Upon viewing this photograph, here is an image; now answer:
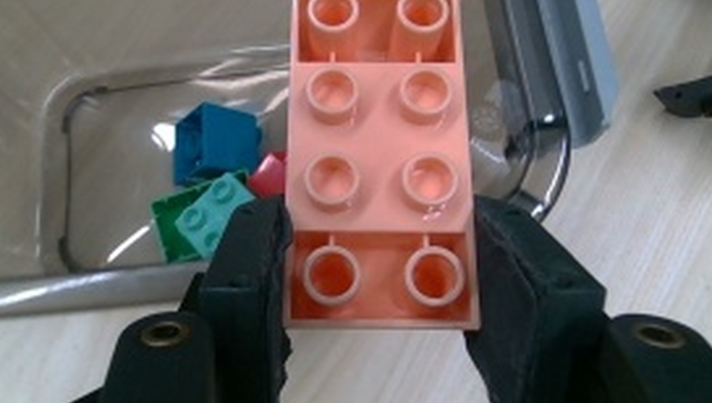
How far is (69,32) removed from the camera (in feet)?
0.919

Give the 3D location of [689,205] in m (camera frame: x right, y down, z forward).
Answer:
(0.161, 0.002, 0.282)

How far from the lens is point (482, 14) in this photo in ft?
0.622

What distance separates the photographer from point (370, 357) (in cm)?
26.3

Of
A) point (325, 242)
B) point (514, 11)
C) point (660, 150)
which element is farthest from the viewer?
point (660, 150)

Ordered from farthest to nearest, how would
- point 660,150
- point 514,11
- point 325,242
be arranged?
1. point 660,150
2. point 514,11
3. point 325,242

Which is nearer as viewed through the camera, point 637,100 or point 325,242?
point 325,242

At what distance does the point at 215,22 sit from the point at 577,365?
28.5cm

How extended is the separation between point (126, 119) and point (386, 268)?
237 mm

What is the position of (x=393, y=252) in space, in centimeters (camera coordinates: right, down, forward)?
(0.7, 1.0, 10.8)

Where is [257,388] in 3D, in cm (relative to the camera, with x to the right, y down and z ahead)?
(-1.3, 2.5, 7.4)

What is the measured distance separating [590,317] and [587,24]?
0.130 metres

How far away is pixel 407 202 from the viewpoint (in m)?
0.106

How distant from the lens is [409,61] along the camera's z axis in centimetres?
13.1

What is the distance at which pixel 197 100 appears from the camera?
0.980ft

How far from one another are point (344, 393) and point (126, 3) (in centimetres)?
22.3

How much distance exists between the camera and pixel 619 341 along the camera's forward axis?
0.229 feet

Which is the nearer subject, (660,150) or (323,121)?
(323,121)

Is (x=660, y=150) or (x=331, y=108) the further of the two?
(x=660, y=150)

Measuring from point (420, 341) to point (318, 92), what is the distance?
0.581ft

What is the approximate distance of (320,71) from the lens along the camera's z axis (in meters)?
0.111

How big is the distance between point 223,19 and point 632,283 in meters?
0.249

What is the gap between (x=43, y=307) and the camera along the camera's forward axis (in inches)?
5.66
